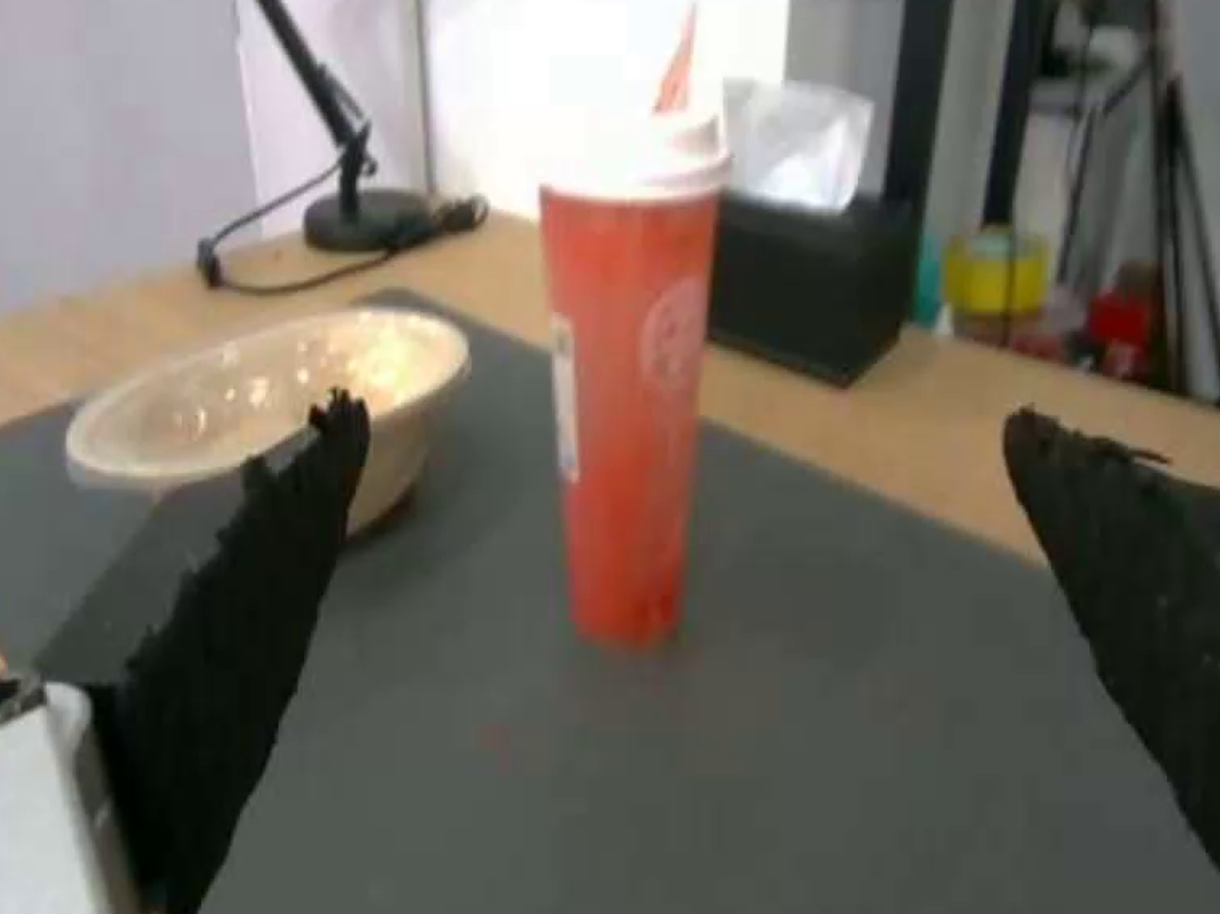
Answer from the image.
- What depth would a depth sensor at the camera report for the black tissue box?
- 0.617 metres
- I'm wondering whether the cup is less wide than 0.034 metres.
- no
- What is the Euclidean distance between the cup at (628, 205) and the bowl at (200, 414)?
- 0.294 metres
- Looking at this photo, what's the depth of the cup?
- 0.299 metres
